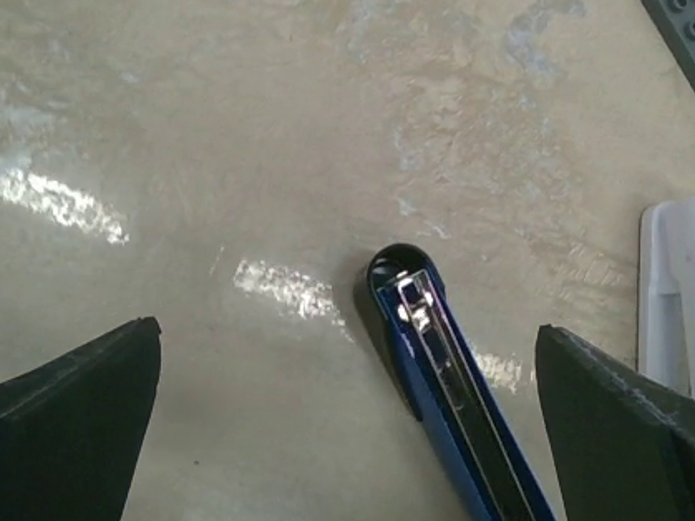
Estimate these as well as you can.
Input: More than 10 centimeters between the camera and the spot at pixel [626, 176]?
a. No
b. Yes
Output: b.
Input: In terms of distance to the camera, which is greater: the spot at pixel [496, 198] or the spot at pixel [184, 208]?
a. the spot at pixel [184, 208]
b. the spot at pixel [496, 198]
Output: b.
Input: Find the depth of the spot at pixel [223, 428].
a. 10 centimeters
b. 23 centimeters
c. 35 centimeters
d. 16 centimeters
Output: b.
